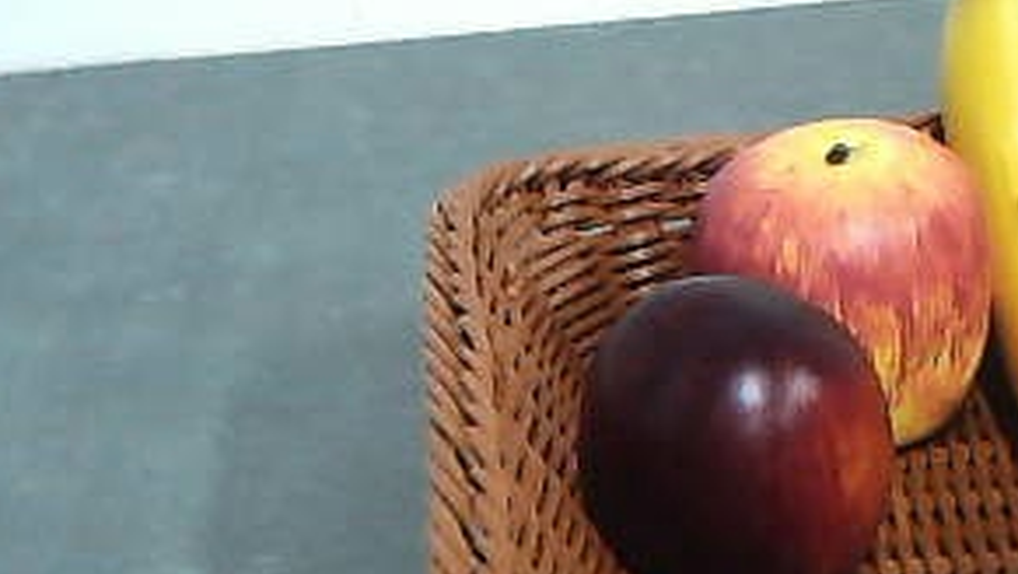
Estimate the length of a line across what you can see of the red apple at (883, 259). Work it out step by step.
True size: about 6.9 cm
Endpoints: (752, 143), (982, 348)
Apparent size = sqrt((982 - 752)^2 + (348 - 143)^2) = 308 px
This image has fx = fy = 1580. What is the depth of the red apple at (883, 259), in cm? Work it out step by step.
Depth = focal length * true size / apparent size = 1580 * 6.9 / 308 = 35.4 cm
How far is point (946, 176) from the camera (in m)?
0.35
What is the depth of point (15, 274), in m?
0.51
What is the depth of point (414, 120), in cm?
62.1
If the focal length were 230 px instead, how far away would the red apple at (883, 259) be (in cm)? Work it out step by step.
Depth = focal length * true size / apparent size = 230 * 6.9 / 308 = 5.2 cm
